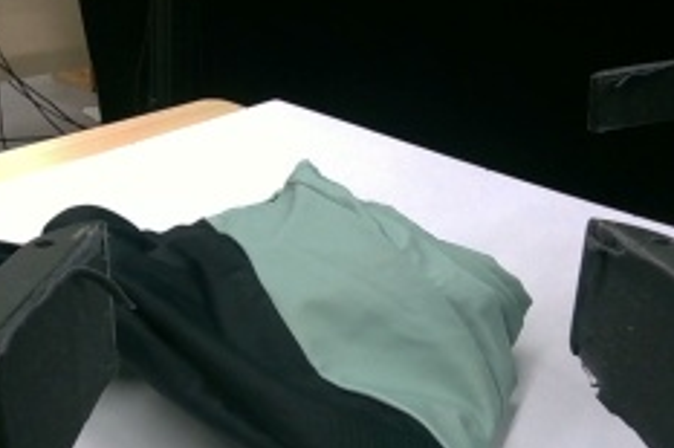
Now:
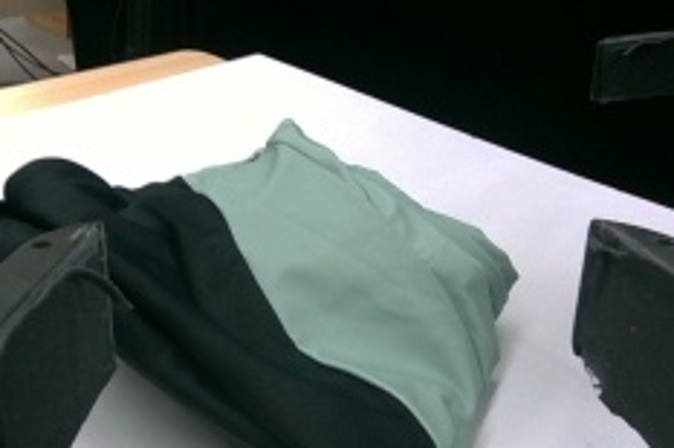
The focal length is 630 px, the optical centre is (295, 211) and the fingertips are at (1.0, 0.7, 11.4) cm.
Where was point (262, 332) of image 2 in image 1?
[286, 360]
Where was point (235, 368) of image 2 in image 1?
[261, 392]
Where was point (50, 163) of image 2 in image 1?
[83, 210]
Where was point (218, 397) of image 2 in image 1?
[245, 420]
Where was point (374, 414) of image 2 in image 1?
[394, 435]
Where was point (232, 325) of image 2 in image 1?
[257, 354]
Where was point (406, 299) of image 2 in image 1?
[422, 325]
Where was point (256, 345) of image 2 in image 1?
[280, 372]
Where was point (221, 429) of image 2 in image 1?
out of view
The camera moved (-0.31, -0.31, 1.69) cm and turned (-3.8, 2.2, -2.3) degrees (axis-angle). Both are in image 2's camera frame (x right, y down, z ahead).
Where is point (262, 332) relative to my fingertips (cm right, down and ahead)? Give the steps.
In image 1: (286, 360)
Lens distortion: small
Corrected for the turn = (286, 360) rotated by (3.8, -2.2, 2.3) degrees = (257, 316)
Parallax in y = 316 - 332 = -16 px
Pixels from centre = 316 - 211 = 105 px
Depth = (focal length * move down - pixels from centre * move ahead) / parallax = (630 * (-0.31) - 105 * 1.69) / (-16) = (-195.3 - 177.45) / (-16) = -372.75 / (-16) = 23.3 cm
Right of the camera = (x - centre x) * depth / focal length = (262 - 295) * 23.3 / 630 = -1.2 cm
Down from the camera = (y - centre y) * depth / focal length = (332 - 211) * 23.3 / 630 = 4.5 cm
Offset = (right, down, depth) - fingertips = (-1.2, 4.5, 23.3) - (1.0, 0.7, 11.4) = (-2.2, 3.8, 11.9) cm
If I closed now, would that point be between the fingertips? no
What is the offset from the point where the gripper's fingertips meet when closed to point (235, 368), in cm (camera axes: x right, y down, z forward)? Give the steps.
In image 1: (261, 392)
Lens distortion: small
Corrected for the turn = (261, 392) rotated by (3.8, -2.2, 2.3) degrees = (231, 346)
Parallax in y = 346 - 368 = -22 px
Pixels from centre = 346 - 211 = 135 px
Depth = (focal length * move down - pixels from centre * move ahead) / parallax = (630 * (-0.31) - 135 * 1.69) / (-22) = (-195.3 - 228.15) / (-22) = -423.45 / (-22) = 19.2 cm
Right of the camera = (x - centre x) * depth / focal length = (235 - 295) * 19.2 / 630 = -1.8 cm
Down from the camera = (y - centre y) * depth / focal length = (368 - 211) * 19.2 / 630 = 4.8 cm
Offset = (right, down, depth) - fingertips = (-1.8, 4.8, 19.2) - (1.0, 0.7, 11.4) = (-2.8, 4.1, 7.8) cm
If I closed now, would that point be between the fingertips? no
